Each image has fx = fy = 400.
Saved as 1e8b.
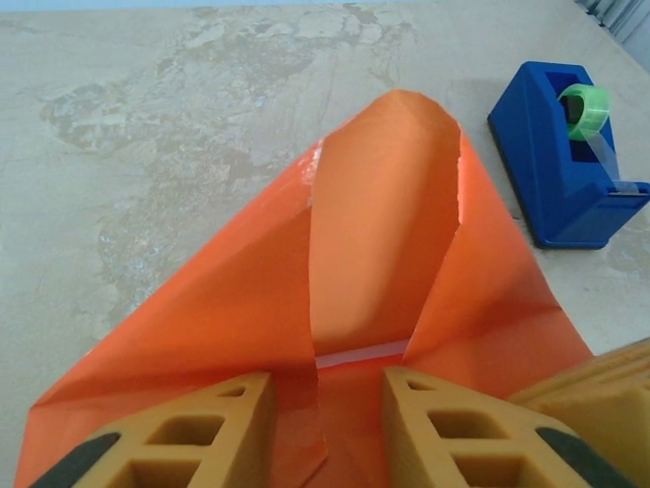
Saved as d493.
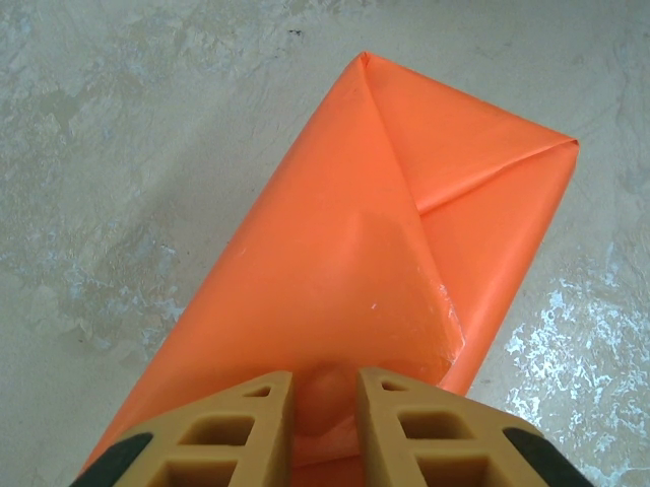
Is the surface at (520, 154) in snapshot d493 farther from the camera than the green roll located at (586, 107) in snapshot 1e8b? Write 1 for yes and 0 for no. 0
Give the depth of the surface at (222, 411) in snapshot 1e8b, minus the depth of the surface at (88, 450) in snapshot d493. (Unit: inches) -6.3 inches
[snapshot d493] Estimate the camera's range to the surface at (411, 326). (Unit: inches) 3.5 inches
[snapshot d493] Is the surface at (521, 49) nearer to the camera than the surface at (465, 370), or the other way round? the surface at (465, 370)
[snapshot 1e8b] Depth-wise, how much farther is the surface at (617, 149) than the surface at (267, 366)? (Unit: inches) 12.0 inches
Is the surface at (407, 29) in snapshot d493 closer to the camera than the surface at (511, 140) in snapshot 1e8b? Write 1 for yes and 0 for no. 1
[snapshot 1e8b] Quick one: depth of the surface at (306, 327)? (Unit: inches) 3.8 inches
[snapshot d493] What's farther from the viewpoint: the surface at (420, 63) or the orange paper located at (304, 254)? the surface at (420, 63)
